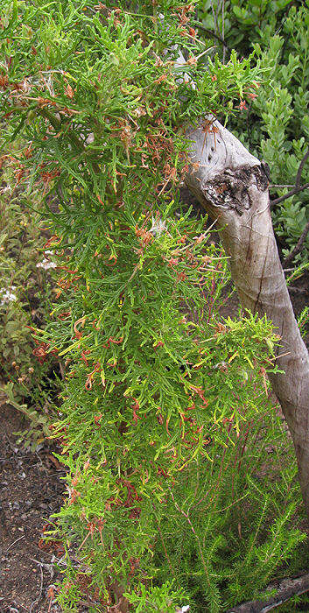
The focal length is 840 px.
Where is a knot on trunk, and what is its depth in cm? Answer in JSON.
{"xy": [235, 186], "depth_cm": 118.9}
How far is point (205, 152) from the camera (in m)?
1.159
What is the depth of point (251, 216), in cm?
121.2
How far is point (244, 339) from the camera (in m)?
1.090
